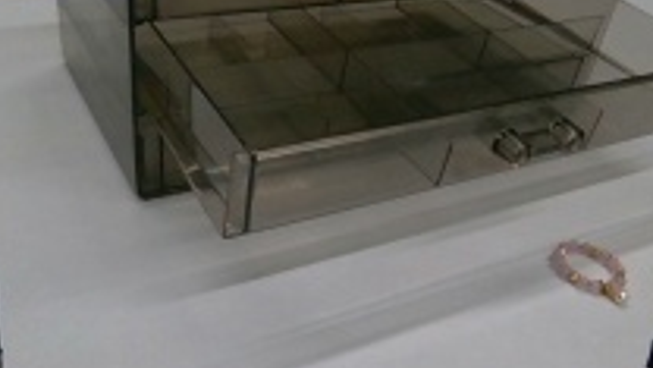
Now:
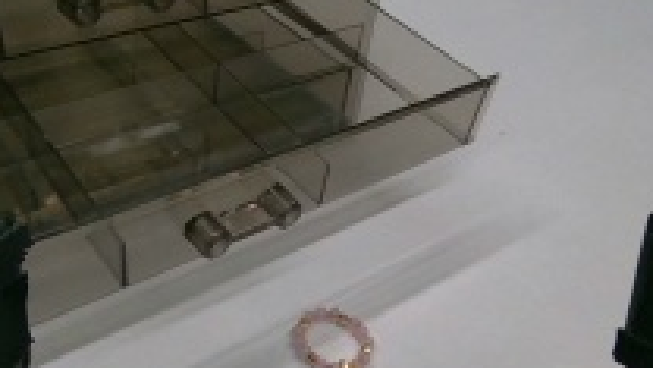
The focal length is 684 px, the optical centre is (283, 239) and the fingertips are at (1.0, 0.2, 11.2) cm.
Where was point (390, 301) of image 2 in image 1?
[633, 245]
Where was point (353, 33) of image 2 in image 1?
[591, 22]
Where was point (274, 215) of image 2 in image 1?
[562, 143]
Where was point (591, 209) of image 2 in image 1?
out of view
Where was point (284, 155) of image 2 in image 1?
[567, 94]
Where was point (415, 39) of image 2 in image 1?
out of view
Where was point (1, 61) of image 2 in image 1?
[337, 4]
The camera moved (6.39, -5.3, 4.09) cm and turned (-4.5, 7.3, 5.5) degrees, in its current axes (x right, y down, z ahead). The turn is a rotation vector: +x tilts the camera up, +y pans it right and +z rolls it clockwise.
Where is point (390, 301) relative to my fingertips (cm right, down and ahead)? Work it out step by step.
In image 1: (633, 245)
Lens distortion: small
Corrected for the turn = (633, 245) rotated by (4.5, -7.3, -5.5) degrees = (527, 164)
Disparity in x = 527 - 390 = 137 px
Pixels from centre = 527 - 283 = 244 px
Depth = (focal length × move right - pixels from centre × move ahead) / disparity = (684 × 6.39 - 244 × 4.09) / 137 = (4370.76 - 997.96) / 137 = 3372.8 / 137 = 24.6 cm
Right of the camera = (x - centre x) × depth / focal length = (390 - 283) × 24.6 / 684 = 3.8 cm
Down from the camera = (y - centre y) × depth / focal length = (301 - 239) × 24.6 / 684 = 2.2 cm
Offset = (right, down, depth) - fingertips = (3.8, 2.2, 24.6) - (1.0, 0.2, 11.2) = (2.8, 2.0, 13.4) cm
Between the fingers? no
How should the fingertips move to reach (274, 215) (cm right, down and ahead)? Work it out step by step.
In image 1: (562, 143)
Lens distortion: small
Corrected for the turn = (562, 143) rotated by (4.5, -7.3, -5.5) degrees = (456, 71)
Disparity in x = 456 - 274 = 182 px
Pixels from centre = 456 - 283 = 173 px
Depth = (focal length × move right - pixels from centre × move ahead) / disparity = (684 × 6.39 - 173 × 4.09) / 182 = (4370.76 - 707.57) / 182 = 3663.19 / 182 = 20.1 cm
Right of the camera = (x - centre x) × depth / focal length = (274 - 283) × 20.1 / 684 = -0.3 cm
Down from the camera = (y - centre y) × depth / focal length = (215 - 239) × 20.1 / 684 = -0.7 cm
Offset = (right, down, depth) - fingertips = (-0.3, -0.7, 20.1) - (1.0, 0.2, 11.2) = (-1.3, -0.9, 8.9) cm
Between the fingers? no
